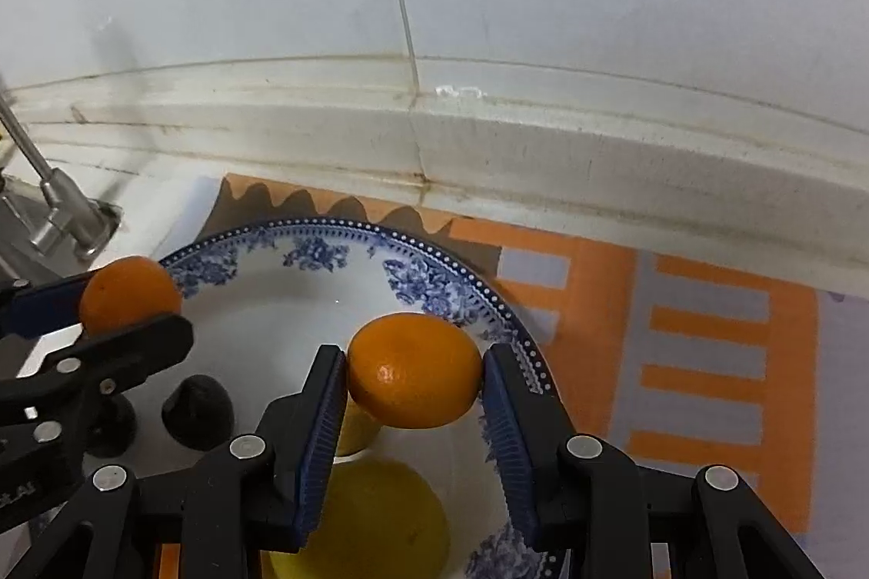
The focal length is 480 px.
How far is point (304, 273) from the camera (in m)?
0.20
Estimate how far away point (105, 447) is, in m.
0.14
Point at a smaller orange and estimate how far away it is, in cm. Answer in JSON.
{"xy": [414, 370], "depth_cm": 10.6}
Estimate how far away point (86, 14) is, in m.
0.24
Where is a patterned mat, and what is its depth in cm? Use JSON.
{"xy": [714, 354], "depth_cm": 14.5}
